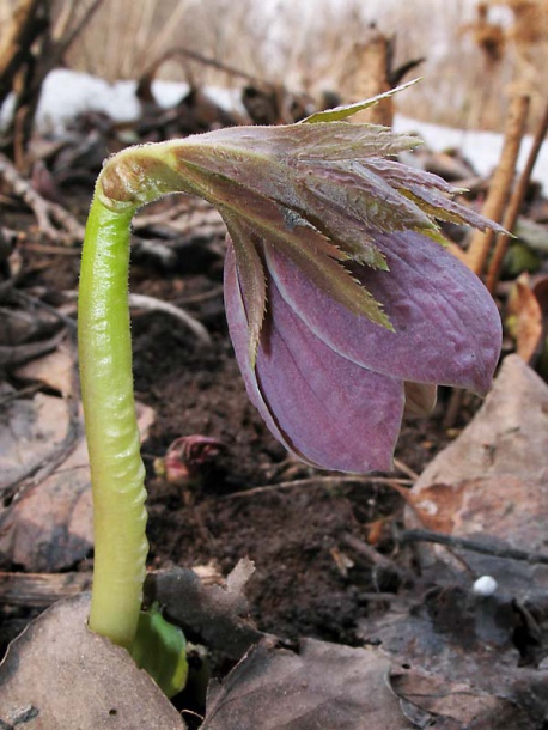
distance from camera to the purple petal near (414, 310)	0.20 m
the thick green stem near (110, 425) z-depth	0.22 m
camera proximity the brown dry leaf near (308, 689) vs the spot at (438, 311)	the spot at (438, 311)
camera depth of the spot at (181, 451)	0.31 m
